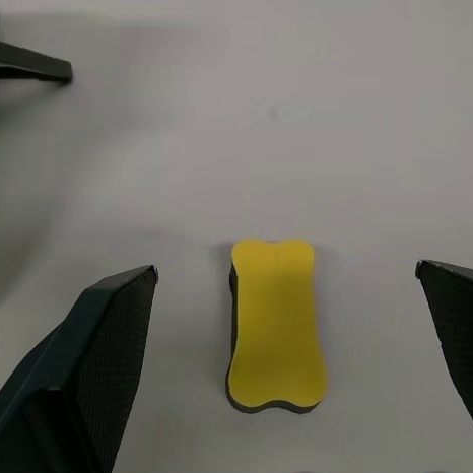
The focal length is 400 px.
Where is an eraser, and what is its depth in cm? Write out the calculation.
Location: (272, 325)
Opposite edges: (276, 242), (276, 407)
Span in pixels = 407 - 242 = 165 px
Real span ≈ 6.9 cm
Distance = focal length · real span / span in pixels = 400 · 6.9 / 165 = 16.7 cm
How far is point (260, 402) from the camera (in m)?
0.147
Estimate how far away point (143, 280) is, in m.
0.095
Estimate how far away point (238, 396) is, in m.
0.146
